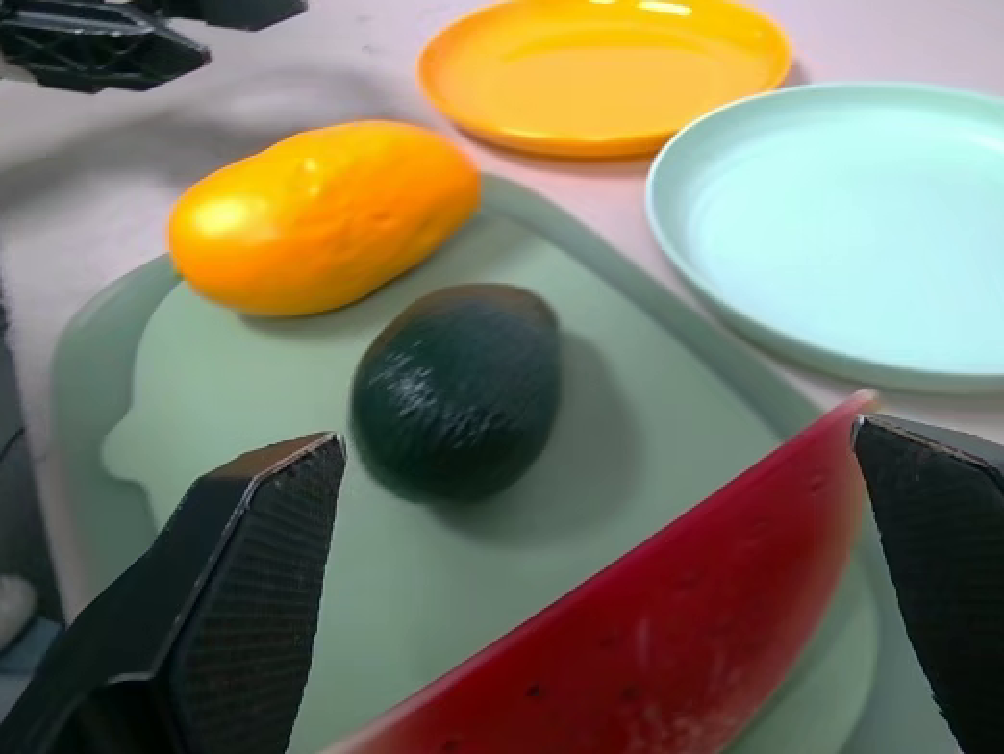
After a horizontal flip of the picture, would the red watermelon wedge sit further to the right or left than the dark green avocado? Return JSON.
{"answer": "left"}
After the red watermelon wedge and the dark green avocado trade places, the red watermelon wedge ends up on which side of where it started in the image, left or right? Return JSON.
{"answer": "left"}
